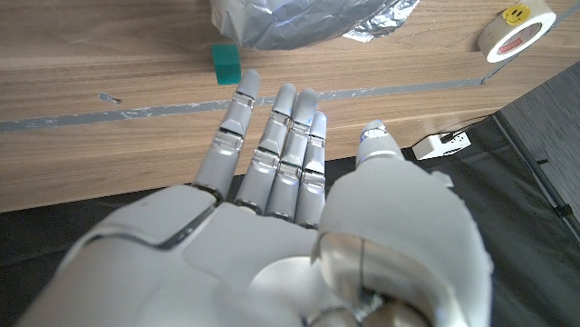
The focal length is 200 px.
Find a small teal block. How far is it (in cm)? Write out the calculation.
Position in the image: (224, 51)
Edge pixels: (213, 66), (239, 62)
Size in the image = √((239 − 213)² + (66 − 62)²) = 26 px
Physical size ≈ 2.6 cm
Depth = focal length × physical size ÷ size in the image = 200 × 2.6 ÷ 26 = 20.0 cm
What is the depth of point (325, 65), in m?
0.266
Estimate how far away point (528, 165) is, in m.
0.593
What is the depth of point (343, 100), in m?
0.342
